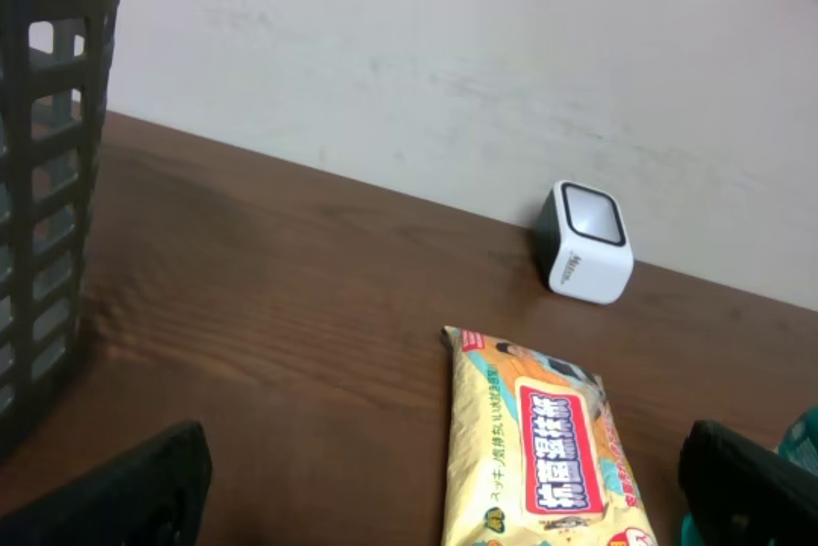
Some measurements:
**Question:** In the photo, does the yellow wipes packet at (541, 490) appear to the left of the hand?
A) No B) Yes
**Answer:** A

